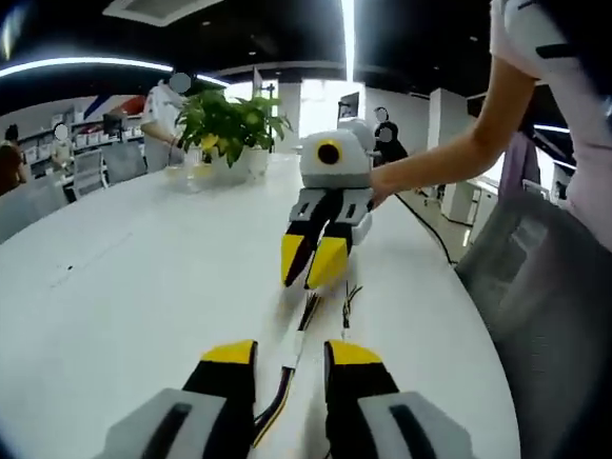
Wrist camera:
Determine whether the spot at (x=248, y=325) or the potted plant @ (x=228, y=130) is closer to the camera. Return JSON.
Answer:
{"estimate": "spot at (x=248, y=325)"}
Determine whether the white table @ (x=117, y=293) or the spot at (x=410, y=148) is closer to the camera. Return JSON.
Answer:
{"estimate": "white table @ (x=117, y=293)"}
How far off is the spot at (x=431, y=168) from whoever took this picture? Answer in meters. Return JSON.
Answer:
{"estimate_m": 0.296}
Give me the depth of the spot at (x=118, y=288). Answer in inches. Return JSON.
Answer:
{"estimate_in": 7.6}
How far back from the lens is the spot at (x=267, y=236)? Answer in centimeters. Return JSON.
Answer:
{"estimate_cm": 36.0}
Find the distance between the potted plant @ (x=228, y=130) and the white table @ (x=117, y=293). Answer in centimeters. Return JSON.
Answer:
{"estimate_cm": 54.1}
